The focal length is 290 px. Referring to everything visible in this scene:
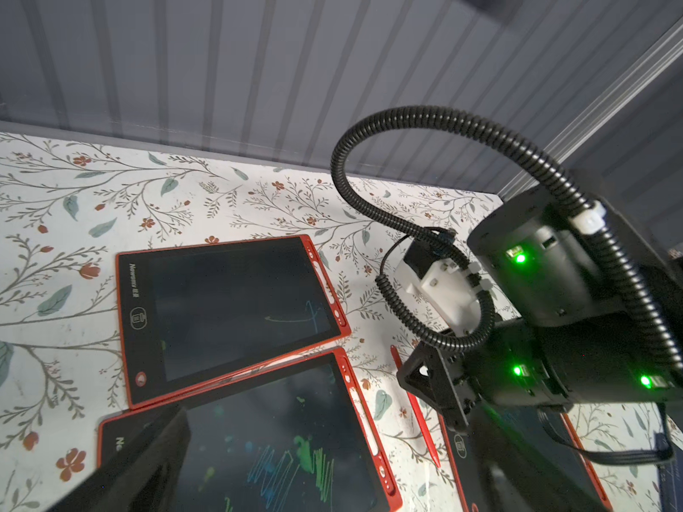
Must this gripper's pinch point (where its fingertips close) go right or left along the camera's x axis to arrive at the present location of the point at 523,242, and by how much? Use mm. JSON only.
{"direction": "right", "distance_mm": 94}

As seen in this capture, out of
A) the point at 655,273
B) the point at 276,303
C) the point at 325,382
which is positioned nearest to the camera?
the point at 655,273

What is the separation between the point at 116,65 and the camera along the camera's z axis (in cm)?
32.4

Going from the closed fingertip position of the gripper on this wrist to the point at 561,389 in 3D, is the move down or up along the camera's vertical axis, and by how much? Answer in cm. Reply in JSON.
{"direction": "down", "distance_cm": 2.3}

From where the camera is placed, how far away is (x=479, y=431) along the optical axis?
91 millimetres

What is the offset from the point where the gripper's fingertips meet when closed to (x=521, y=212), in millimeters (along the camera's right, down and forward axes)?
(102, -72, 65)

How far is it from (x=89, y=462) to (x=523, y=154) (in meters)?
0.32

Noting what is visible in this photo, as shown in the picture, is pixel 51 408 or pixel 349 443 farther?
pixel 349 443

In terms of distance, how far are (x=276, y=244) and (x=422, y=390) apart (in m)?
0.23

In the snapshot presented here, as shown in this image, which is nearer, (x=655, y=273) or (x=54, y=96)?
(x=655, y=273)

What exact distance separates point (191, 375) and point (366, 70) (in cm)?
43.4

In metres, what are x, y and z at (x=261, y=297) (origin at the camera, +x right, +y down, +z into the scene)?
(-0.090, 0.044, 0.319)

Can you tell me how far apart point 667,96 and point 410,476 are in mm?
781

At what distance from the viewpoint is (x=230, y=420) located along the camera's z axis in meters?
0.24

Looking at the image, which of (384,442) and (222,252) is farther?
(222,252)

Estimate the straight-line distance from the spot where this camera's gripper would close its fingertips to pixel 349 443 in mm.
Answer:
212

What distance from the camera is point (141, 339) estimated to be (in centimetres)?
24.6

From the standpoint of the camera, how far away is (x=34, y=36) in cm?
28.1

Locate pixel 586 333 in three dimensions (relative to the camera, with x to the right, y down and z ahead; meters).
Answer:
(0.132, 0.039, 0.163)

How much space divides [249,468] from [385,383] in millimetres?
161

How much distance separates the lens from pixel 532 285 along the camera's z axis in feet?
0.50

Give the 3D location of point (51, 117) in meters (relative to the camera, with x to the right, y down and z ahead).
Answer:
(-0.365, -0.163, 0.340)

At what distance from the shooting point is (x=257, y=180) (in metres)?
0.42

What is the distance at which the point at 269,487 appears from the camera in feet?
0.75

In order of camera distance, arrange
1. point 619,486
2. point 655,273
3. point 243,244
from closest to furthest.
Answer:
point 655,273 → point 243,244 → point 619,486

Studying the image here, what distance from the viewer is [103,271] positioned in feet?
0.87

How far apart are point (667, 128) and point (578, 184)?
68.7 centimetres
